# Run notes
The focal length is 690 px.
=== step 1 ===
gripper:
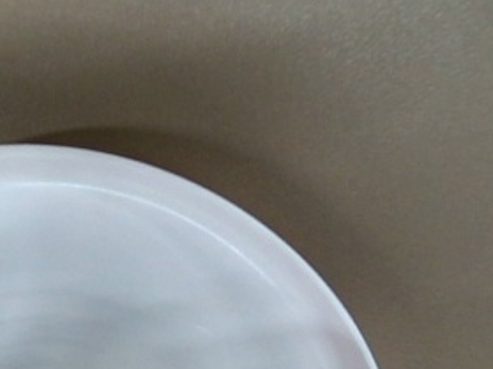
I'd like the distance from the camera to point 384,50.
175 millimetres

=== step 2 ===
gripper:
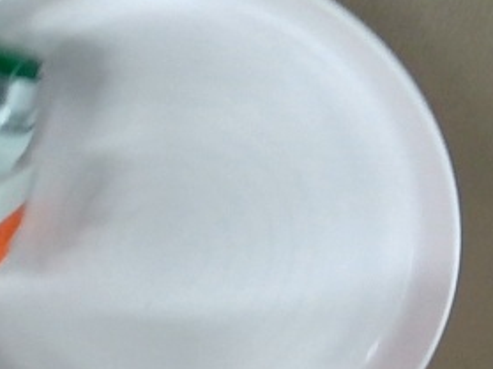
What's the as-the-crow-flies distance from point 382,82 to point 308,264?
63 millimetres

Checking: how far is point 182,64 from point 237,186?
42 millimetres

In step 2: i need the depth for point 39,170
226 millimetres

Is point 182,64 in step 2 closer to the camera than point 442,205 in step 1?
No

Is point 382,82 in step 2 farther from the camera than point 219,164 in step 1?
Yes

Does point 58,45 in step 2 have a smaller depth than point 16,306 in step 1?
No

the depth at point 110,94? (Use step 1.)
174 millimetres

